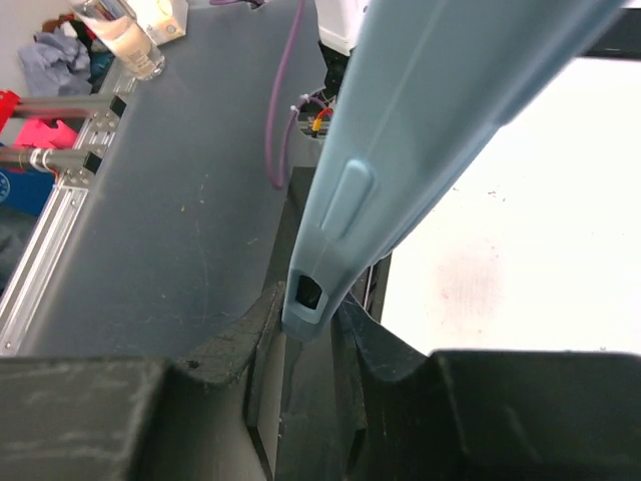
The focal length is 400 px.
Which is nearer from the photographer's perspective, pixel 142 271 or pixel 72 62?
pixel 142 271

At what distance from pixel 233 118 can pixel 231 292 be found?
28.8cm

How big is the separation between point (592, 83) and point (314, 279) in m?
0.549

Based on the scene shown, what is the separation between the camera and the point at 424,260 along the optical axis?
1.519 ft

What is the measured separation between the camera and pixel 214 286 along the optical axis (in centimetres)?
53.6

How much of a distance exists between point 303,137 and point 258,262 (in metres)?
0.197

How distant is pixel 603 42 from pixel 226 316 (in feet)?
1.917

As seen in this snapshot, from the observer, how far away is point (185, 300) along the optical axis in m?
0.543

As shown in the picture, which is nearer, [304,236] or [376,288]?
[304,236]

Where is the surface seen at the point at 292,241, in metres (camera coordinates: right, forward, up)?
(-0.034, 0.523, -0.002)

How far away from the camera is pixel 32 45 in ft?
7.183

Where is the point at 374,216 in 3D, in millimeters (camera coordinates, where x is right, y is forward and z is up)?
(10, 69, 4)

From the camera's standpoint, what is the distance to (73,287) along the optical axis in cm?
61.5

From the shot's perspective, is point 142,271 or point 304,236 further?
point 142,271

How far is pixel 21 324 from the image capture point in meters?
0.621

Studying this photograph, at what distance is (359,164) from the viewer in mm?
63

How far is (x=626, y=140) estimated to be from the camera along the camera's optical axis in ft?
1.450
